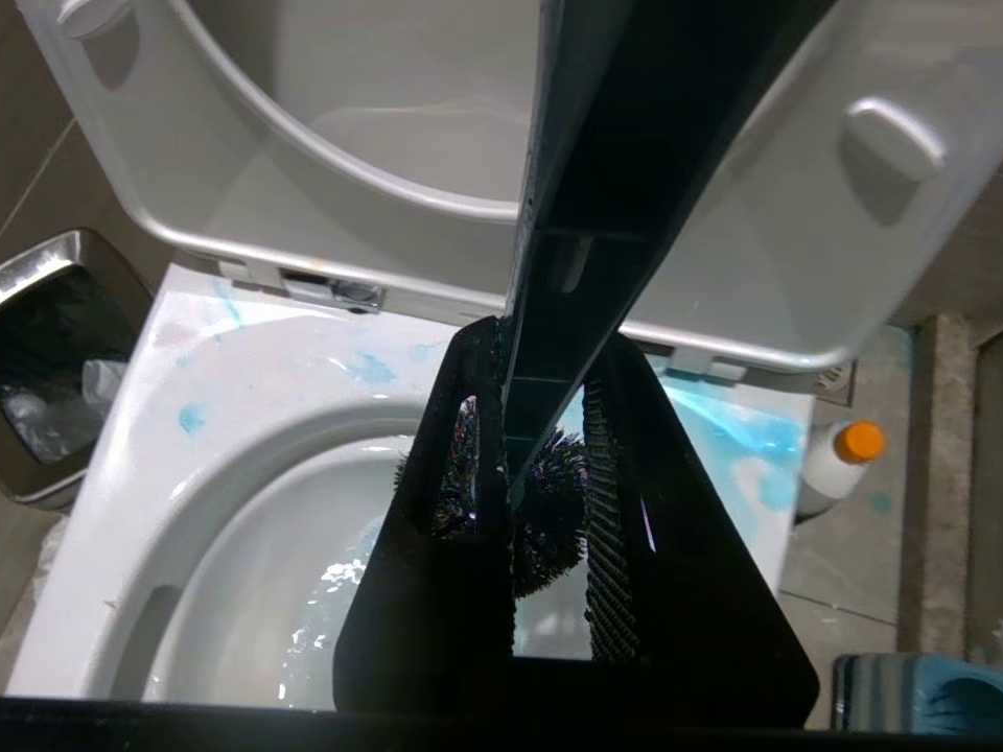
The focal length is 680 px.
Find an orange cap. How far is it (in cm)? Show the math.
Pixel: (861, 440)
Edges: (835, 449), (884, 436)
Size in the image = √((884 - 835)² + (449 - 436)²) = 51 px
True size ≈ 4.2 cm
Distance from the camera = focal length · true size / size in the image = 680 · 4.2 / 51 = 56.0 cm
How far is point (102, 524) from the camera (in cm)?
38.8
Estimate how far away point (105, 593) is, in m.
0.37
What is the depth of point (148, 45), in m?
0.28
